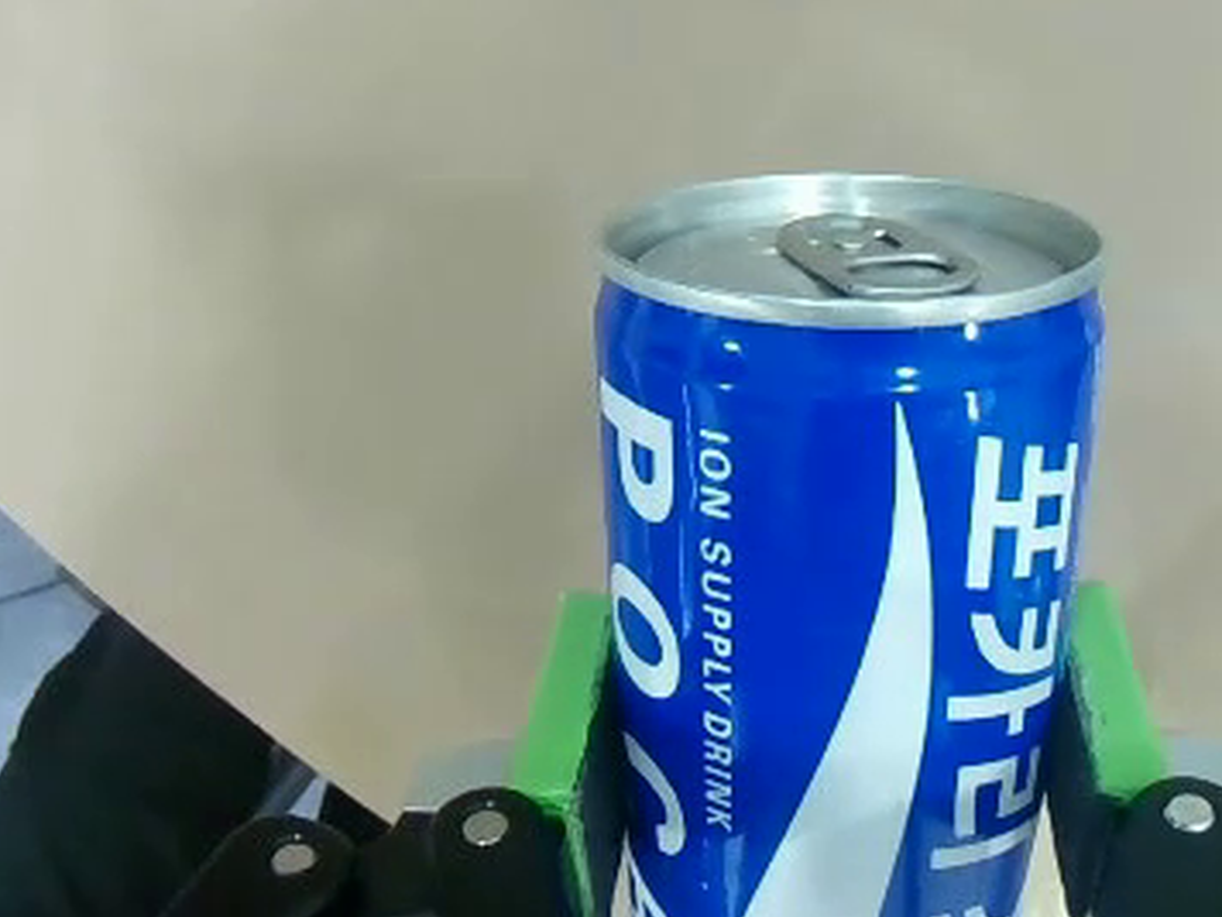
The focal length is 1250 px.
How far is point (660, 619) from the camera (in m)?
0.116
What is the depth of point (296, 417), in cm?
46.0
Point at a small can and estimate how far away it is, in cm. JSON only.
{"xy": [842, 362], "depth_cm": 10.3}
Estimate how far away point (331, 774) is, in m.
0.518
